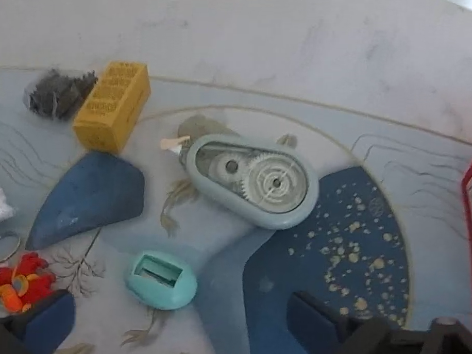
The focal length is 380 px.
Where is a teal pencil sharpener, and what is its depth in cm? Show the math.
Location: (158, 279)
Endpoints: (131, 266), (193, 297)
Span in the image = sqrt((193 - 131)^2 + (297 - 266)^2) = 69 px
Physical span: about 3.8 cm
Distance from the camera = focal length * physical span / span in the image = 380 * 3.8 / 69 = 20.9 cm
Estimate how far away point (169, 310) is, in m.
0.213
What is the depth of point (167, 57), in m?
0.338
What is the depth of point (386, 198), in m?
0.236
